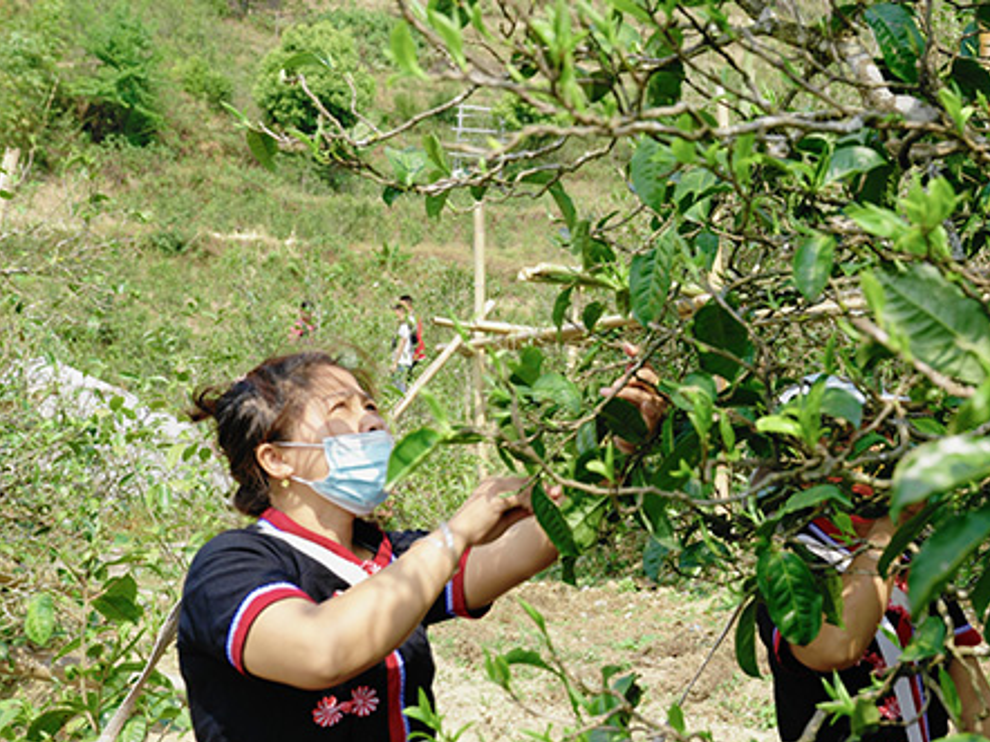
measured depth of the blue face mask: 2.0 m
the surface at (484, 577) depth (from camera): 2.0 m
depth at the surface at (258, 456): 2.0 m
distance from camera to the surface at (265, 411): 2.0 m
camera depth of the surface at (901, 41): 1.4 m
